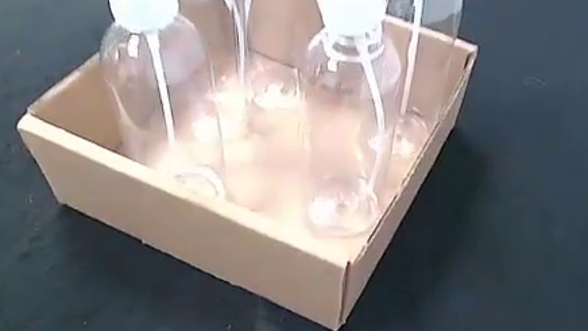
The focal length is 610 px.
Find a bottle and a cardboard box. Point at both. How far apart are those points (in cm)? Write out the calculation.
Bottle: at (154, 58), depth ≈ 22.0 cm
Cardboard box: at (269, 257), depth ≈ 23.9 cm
Offset across the image ≈ 8.1 cm
Depth offset = 23.9 - 22.0 = 1.9 cm
Distance = √(offset across the image² + depth offset²) = √(8.1² + 1.9²) = 8.3 cm
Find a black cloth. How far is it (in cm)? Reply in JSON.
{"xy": [585, 237], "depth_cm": 29.0}
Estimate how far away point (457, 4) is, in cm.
26.5
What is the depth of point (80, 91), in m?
0.279
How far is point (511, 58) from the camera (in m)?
0.357
